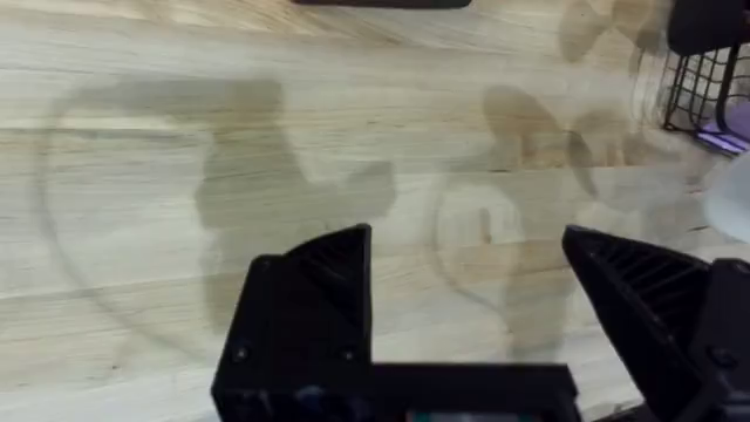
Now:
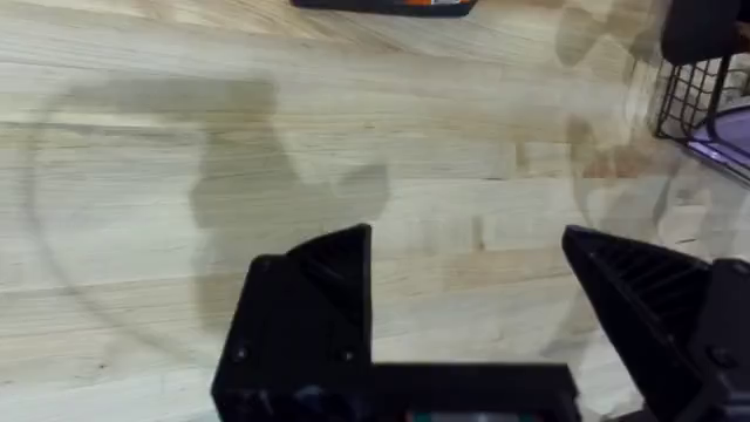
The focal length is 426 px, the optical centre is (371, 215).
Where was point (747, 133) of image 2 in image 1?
out of view
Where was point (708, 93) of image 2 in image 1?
[717, 82]
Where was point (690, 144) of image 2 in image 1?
[700, 135]
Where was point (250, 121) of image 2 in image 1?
[253, 120]
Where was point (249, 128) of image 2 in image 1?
[252, 127]
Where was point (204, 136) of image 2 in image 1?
[208, 137]
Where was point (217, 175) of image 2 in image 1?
[222, 175]
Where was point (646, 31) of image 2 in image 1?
[651, 20]
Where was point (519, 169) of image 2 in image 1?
[526, 160]
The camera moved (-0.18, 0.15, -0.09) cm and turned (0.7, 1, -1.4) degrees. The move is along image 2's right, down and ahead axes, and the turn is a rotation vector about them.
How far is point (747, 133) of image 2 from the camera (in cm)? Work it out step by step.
Match in image 1: out of view, so can't triangulate
Depth ≈ 59.2 cm
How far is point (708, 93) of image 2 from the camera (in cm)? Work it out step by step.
Match in image 1: (717, 82)
Lens distortion: small
Corrected for the turn = (717, 82) rotated by (-0.7, -1, 1.4) degrees = (707, 98)
Shift in y = 98 - 93 = 5 px, too small to triangulate
Depth ≈ 64.3 cm
